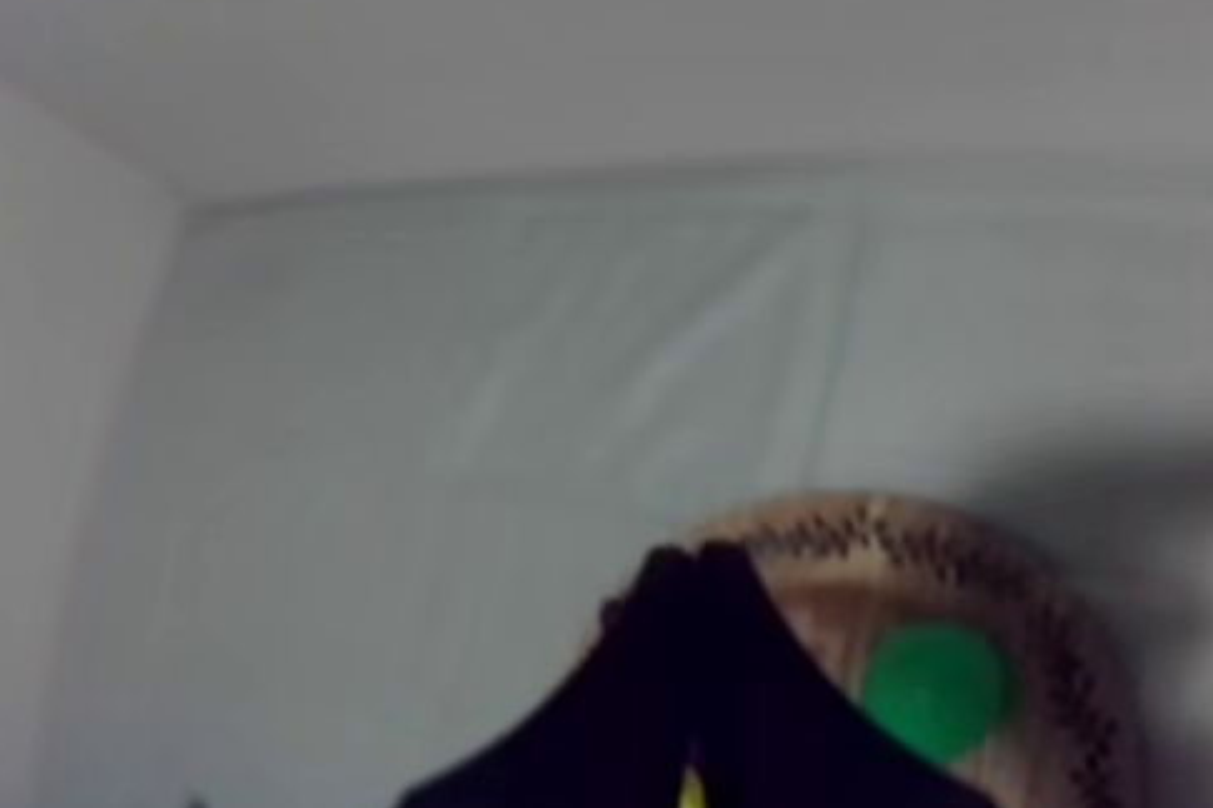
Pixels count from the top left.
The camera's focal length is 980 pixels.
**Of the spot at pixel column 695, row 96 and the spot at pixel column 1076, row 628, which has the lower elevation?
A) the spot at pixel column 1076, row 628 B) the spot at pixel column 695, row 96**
A

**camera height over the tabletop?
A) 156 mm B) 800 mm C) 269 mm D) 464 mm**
D

